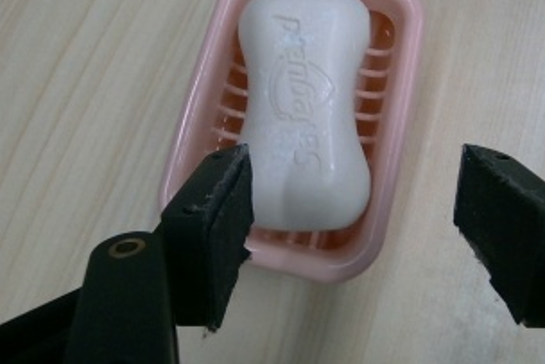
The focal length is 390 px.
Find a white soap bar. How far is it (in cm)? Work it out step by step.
Location: (303, 20)
Endpoints: (249, 109), (354, 107)
Span in the image = √((354 − 249)² + (109 − 107)²) = 105 px
True span ≈ 3.7 cm
Distance = focal length × true span / span in the image = 390 × 3.7 / 105 = 13.7 cm
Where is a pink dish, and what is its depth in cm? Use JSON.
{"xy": [330, 255], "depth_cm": 13.7}
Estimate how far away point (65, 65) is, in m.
0.191
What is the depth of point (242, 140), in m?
0.134
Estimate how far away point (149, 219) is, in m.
0.173
